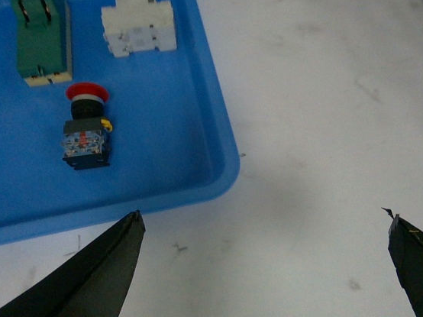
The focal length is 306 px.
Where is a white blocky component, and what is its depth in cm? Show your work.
Pixel: (139, 24)
Edges: (103, 26), (173, 17)
Size in the image = √((173 − 103)² + (26 − 17)²) = 71 px
Actual size ≈ 7.5 cm
Depth = focal length × actual size / size in the image = 306 × 7.5 / 71 = 32.3 cm
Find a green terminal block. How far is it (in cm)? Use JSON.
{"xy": [43, 35], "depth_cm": 31.4}
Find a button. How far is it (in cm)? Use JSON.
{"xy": [85, 127], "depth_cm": 26.9}
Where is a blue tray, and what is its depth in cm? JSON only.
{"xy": [219, 138], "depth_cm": 27.9}
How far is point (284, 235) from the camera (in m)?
0.276
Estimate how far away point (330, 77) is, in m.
0.367
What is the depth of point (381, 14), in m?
0.429
